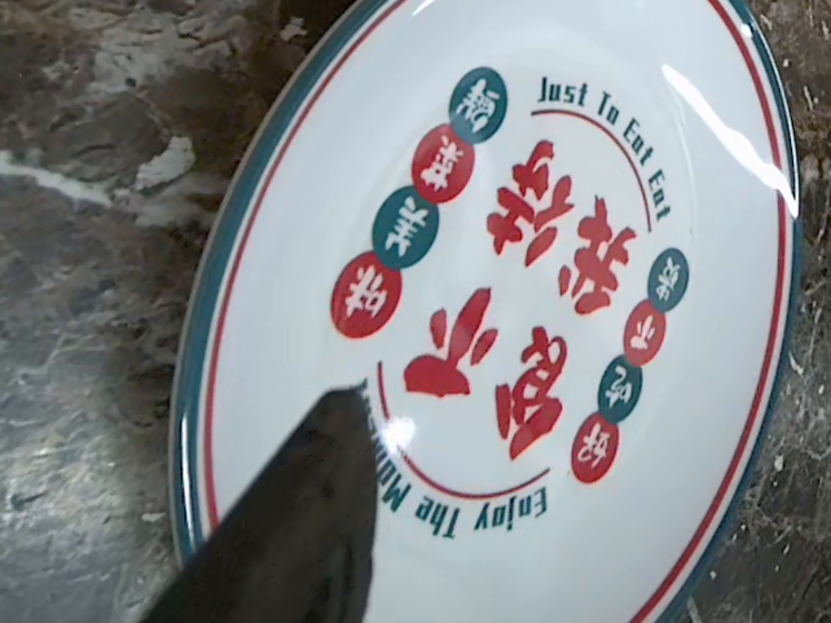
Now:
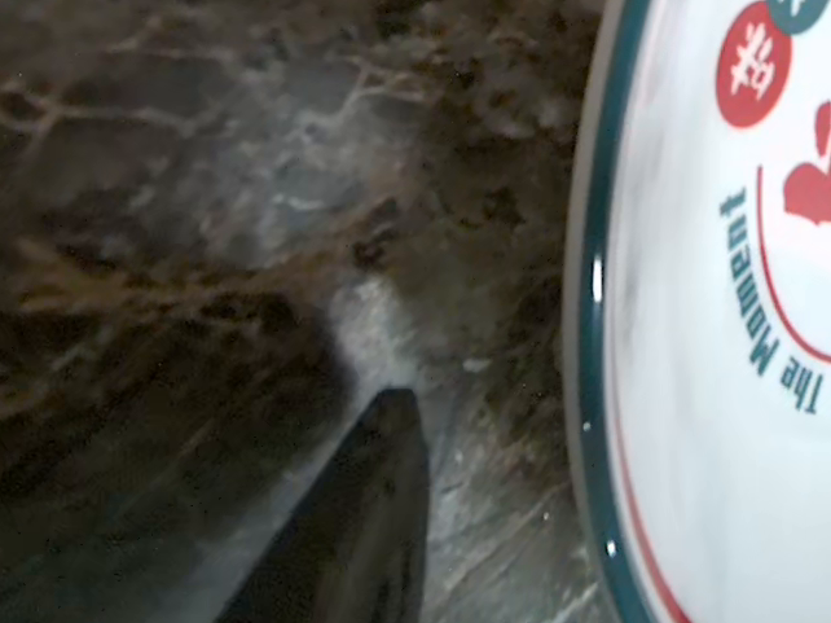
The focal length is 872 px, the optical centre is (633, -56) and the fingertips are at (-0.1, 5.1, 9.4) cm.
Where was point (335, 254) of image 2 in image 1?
[42, 451]
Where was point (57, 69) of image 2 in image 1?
out of view
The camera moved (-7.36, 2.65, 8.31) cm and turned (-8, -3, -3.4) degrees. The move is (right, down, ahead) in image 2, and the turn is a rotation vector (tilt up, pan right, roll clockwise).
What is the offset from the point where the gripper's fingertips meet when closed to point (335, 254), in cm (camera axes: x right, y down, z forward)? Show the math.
Match in image 1: (42, 451)
Lens distortion: small
Without the rotation = (42, 451) rotated by (8, 3, 3.4) degrees = (118, 256)
Parallax in x = 118 - 335 = -217 px
Pixels from centre = 118 - 633 = -515 px
Depth = (focal length · move right - pixels from centre · move ahead) / parallax = (872 · (-7.36) - (-515) · 8.31) / (-217) = (-6417.92 - (-4279.65)) / (-217) = -2138.27 / (-217) = 9.9 cm
Right of the camera ≈ -3.4 cm
Down from the camera ≈ 3.3 cm
Offset = (right, down, depth) - fingertips = (-3.4, 3.3, 9.9) - (-0.1, 5.1, 9.4) = (-3.3, -1.8, 0.5) cm
If I closed now, would that point be between the fingertips? maybe
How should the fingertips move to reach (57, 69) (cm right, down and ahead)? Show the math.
Match in image 1: out of view, so can't triangulate
Depth ≈ 7.7 cm
Right of the camera = (x - centre x) · depth / focal length = (57 - 633) · 7.7 / 872 = -5.1 cm
Down from the camera = (y - centre y) · depth / focal length = (69 - (-56)) · 7.7 / 872 = 1.1 cm
Offset = (right, down, depth) - fingertips = (-5.1, 1.1, 7.7) - (-0.1, 5.1, 9.4) = (-5.0, -4.0, -1.7) cm
If I closed now, would that point be between the fingertips? no
